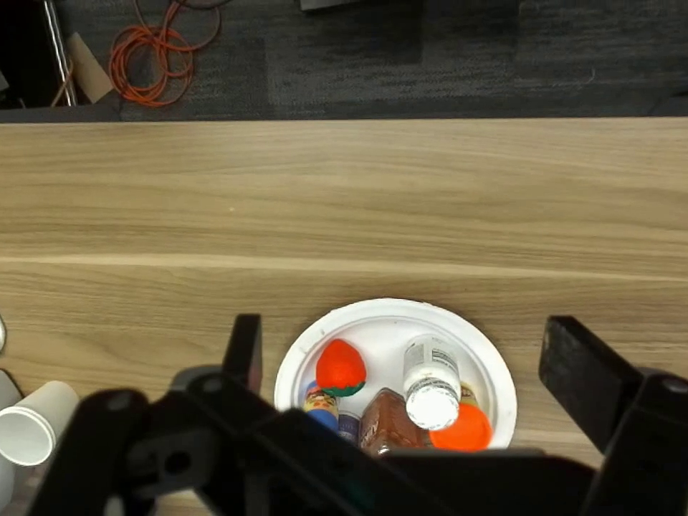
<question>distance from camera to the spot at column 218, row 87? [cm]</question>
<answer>147.7 cm.</answer>
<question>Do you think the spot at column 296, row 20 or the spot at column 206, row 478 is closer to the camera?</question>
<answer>The spot at column 206, row 478.</answer>
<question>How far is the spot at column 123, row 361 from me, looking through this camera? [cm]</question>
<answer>51.6 cm.</answer>
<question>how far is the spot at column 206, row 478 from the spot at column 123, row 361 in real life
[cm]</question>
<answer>45.1 cm.</answer>
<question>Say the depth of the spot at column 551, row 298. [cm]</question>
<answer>46.6 cm.</answer>
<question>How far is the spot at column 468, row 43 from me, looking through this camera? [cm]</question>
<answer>140.6 cm.</answer>
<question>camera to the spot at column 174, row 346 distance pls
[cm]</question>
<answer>50.7 cm.</answer>
